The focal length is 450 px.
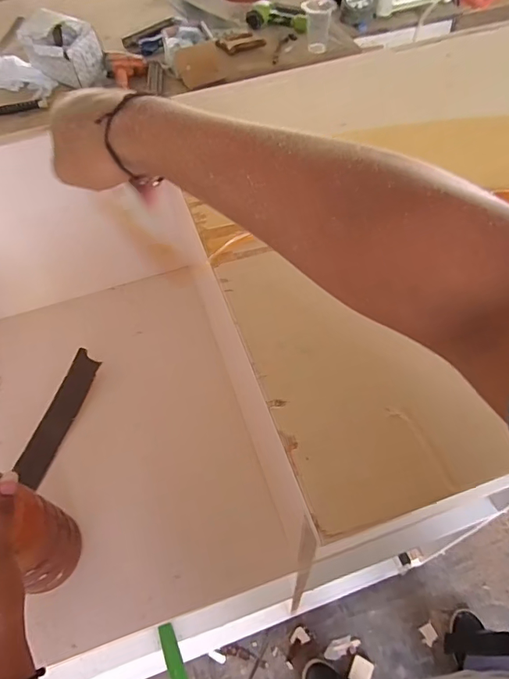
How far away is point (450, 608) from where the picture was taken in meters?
1.26

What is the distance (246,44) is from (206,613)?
1510mm

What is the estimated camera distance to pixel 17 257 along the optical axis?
0.73 m

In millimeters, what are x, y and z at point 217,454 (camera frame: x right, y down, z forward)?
(-49, 153, 600)

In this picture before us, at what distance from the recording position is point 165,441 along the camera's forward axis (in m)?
0.61

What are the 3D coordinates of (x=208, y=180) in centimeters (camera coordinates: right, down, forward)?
(-2.5, -8.5, 24.1)

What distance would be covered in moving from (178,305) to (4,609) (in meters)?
0.49

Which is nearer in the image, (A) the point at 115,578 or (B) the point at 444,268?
(B) the point at 444,268

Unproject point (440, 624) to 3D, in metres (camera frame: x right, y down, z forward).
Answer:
(0.510, 0.780, 1.245)

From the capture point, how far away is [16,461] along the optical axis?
1.967 feet

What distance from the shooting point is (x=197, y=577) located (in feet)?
1.70

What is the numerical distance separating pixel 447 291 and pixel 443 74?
0.52 m

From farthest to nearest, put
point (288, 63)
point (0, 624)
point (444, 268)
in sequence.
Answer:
point (288, 63)
point (0, 624)
point (444, 268)

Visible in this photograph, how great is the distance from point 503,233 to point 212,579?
48.3 cm

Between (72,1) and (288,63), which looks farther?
(72,1)

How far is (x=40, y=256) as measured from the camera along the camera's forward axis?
75.8cm

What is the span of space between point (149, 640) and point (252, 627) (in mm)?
594

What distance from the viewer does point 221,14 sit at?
1.66 meters

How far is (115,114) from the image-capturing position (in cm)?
26.0

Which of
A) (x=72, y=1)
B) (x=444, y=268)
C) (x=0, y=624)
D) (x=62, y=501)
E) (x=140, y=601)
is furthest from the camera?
(x=72, y=1)

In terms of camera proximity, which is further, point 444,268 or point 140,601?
point 140,601

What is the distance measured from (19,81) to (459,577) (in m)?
1.92

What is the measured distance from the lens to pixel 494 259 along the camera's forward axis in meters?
0.18
